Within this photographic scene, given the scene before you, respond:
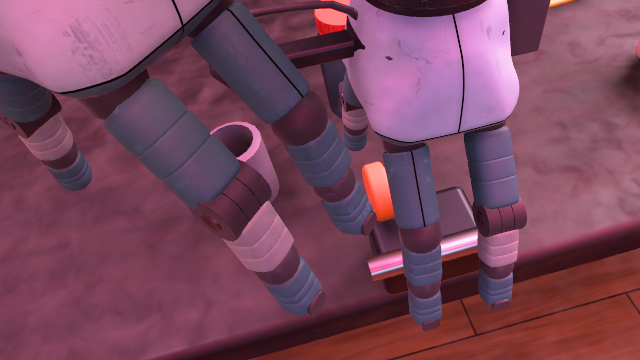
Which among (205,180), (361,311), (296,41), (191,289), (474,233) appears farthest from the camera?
(191,289)

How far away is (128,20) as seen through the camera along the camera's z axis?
0.383 ft

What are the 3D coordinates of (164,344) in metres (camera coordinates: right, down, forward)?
(-0.142, 0.150, 0.464)

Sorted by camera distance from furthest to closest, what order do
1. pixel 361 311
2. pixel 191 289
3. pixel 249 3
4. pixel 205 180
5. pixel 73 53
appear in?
pixel 249 3 > pixel 191 289 > pixel 361 311 > pixel 205 180 > pixel 73 53

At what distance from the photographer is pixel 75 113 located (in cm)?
71.3

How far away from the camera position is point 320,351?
49.55 inches

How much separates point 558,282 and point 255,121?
0.972 meters

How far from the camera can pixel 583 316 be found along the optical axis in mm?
1196

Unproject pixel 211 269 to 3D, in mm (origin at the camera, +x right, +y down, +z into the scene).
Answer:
(-108, 89, 506)

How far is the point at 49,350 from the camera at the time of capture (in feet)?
1.581

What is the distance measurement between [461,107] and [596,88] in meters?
0.452

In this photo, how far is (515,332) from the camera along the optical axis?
1.201 m

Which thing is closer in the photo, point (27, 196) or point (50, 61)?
point (50, 61)

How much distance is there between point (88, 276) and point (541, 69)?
0.556m

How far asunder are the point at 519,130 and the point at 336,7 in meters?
0.405

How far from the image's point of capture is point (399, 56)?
19.2cm

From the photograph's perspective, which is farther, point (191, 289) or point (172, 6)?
point (191, 289)

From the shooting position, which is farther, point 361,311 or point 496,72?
point 361,311

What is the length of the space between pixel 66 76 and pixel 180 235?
440mm

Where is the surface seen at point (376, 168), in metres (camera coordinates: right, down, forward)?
(0.044, -0.009, 0.401)

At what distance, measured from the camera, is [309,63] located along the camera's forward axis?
0.209 meters

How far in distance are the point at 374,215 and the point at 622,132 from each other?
0.438 metres

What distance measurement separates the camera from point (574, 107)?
1.813 feet
